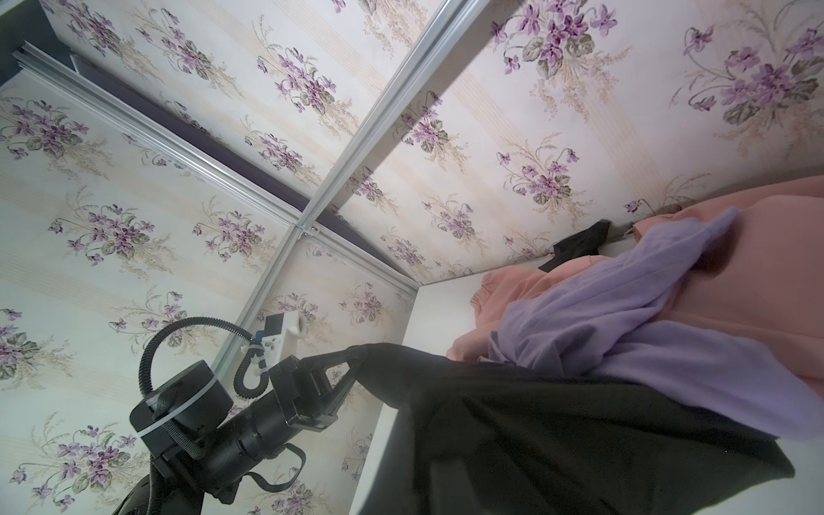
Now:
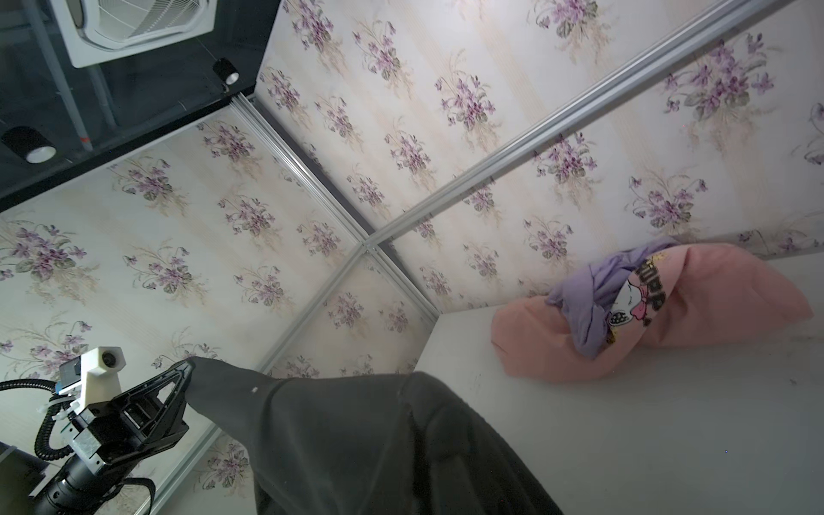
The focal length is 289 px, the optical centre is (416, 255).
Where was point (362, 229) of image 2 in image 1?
[290, 207]
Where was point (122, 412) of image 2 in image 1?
moved
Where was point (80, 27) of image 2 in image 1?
out of view
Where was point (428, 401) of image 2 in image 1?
on the gripper
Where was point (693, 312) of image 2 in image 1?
out of view
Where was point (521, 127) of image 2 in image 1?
out of view
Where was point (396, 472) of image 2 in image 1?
on the gripper
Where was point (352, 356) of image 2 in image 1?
hidden
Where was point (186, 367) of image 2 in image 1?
moved
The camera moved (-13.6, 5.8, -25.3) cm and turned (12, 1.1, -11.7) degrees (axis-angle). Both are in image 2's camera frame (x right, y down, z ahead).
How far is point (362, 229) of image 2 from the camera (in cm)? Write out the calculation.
In image 1: (290, 207)
Lens distortion: small
Corrected for the turn = (290, 207) rotated by (-12, -1.1, 11.7) degrees = (292, 243)
Shift in x = 292 − 362 = -70 px
Pixels from centre = 292 − 416 = -124 px
Depth = (focal length × move right − pixels from centre × move ahead) ÷ shift = (289 × (-13.6) − (-124) × (-25.3)) ÷ (-70) = (-3930.4 − 3137.2) ÷ (-70) = -7067.6 ÷ (-70) = 101.0 cm
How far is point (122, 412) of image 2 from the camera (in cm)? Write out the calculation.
In image 1: it moved, so can't triangulate
Depth by eye ≈ 32.7 cm
